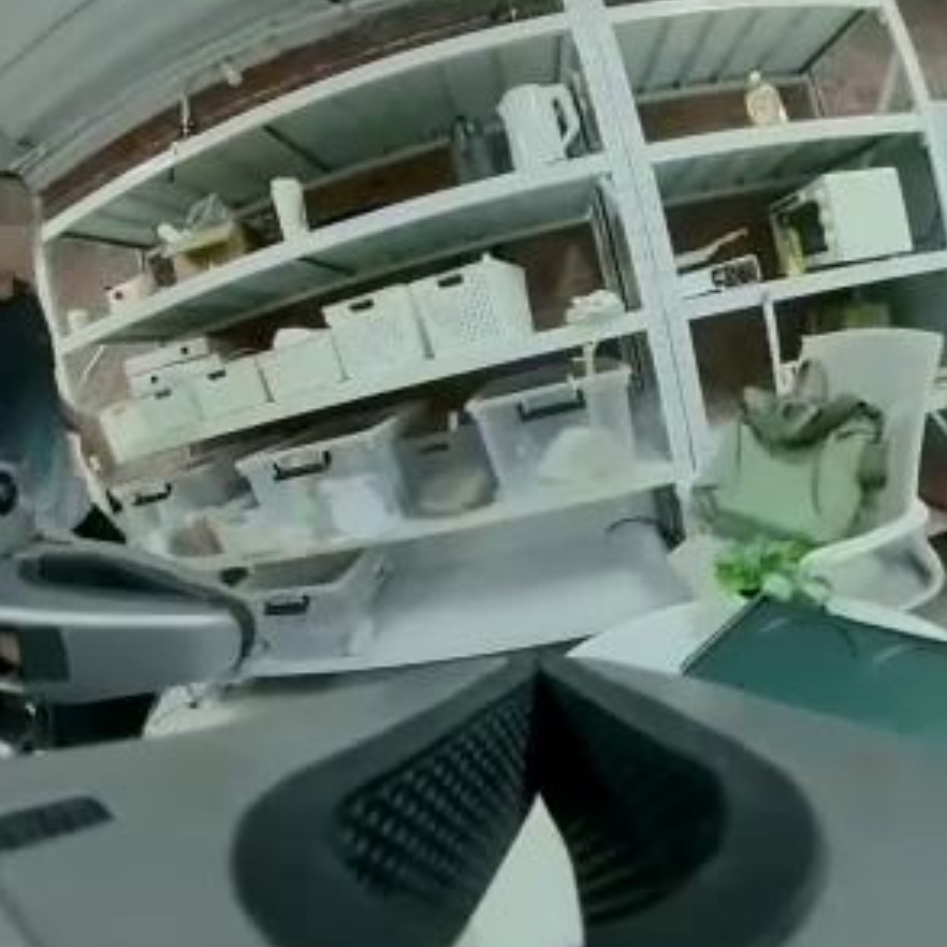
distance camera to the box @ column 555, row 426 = 124cm
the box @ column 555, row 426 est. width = 37cm
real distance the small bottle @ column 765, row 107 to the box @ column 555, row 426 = 111cm
